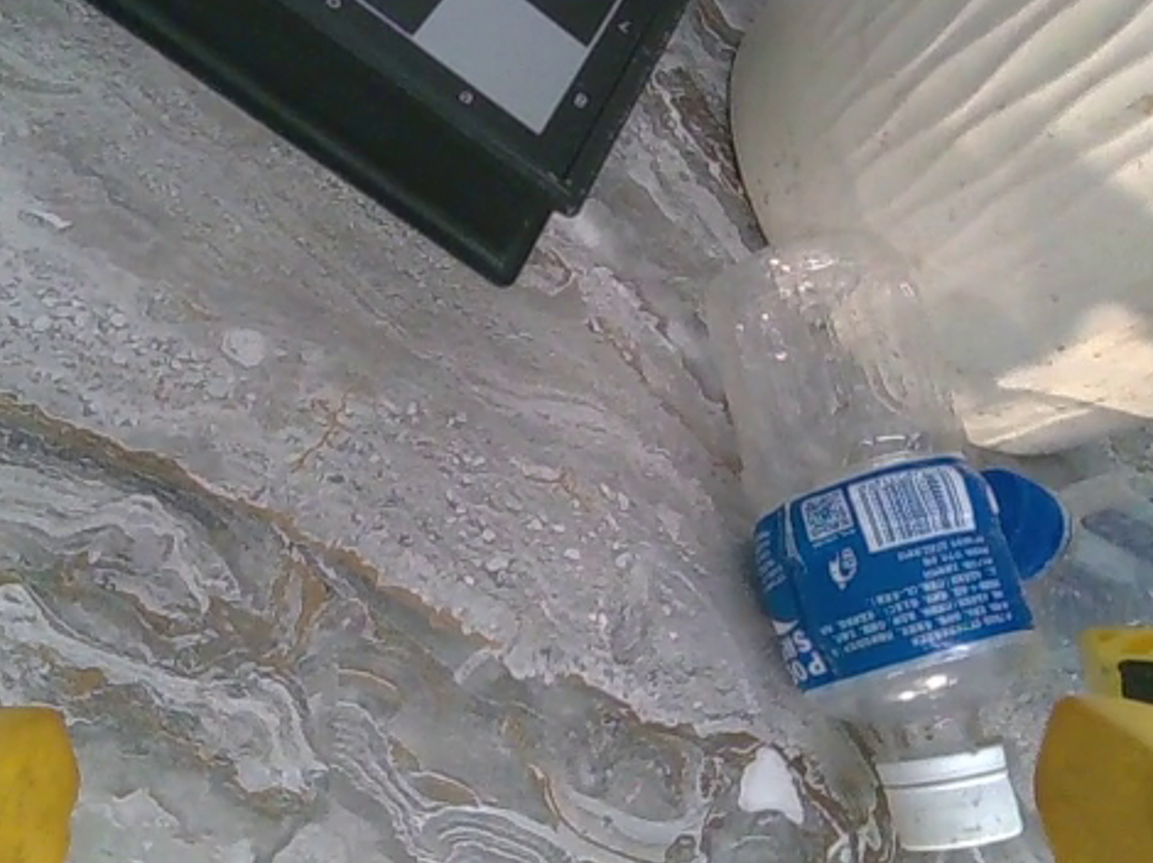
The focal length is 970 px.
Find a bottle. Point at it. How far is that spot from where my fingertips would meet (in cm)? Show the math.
Where the fingertips would meet: at (550, 758), depth ≈ 9.3 cm
Bottle: at (894, 601), depth ≈ 23.2 cm
Forward = object depth - fingertip depth = 23.2 - 9.3 = 13.9 cm
Right of the fingertips ≈ 8.5 cm
Down from the fingertips ≈ 1.5 cm
Distance = √(forward² + right² + down²) = √(13.9² + 8.5² + 1.5²) = 16.4 cm
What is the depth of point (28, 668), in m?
0.19
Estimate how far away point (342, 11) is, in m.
0.24
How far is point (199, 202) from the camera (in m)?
0.24
